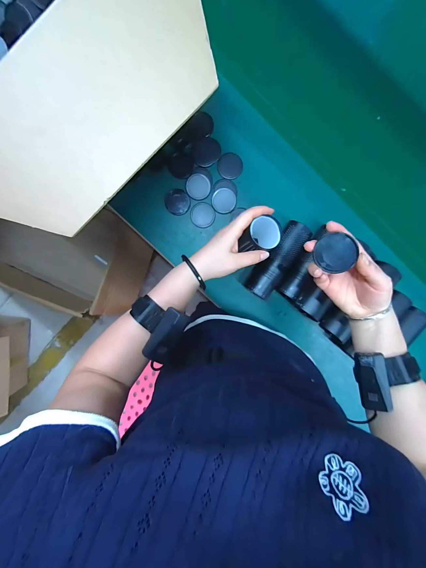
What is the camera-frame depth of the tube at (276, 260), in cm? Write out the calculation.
Opposite edges: (305, 225), (253, 294)
True size across the line of sight: about 17.6 cm
Apparent size = sqrt((305 - 253)^2 + (294 - 225)^2) = 86 px
Focal length: about 250 px
Distance = focal length * true size / apparent size = 250 * 17.6 / 86 = 51.2 cm
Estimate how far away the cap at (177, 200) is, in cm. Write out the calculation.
Opposite edges: (177, 188), (177, 215)
True size across the line of sight: about 5.7 cm
Apparent size = 215 - 188 = 27 px
Distance = focal length * true size / apparent size = 250 * 5.7 / 27 = 52.8 cm
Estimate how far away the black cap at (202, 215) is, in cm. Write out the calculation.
Opposite edges: (202, 202), (202, 228)
True size across the line of sight: about 5.6 cm
Apparent size = 228 - 202 = 26 px
Distance = focal length * true size / apparent size = 250 * 5.6 / 26 = 53.8 cm
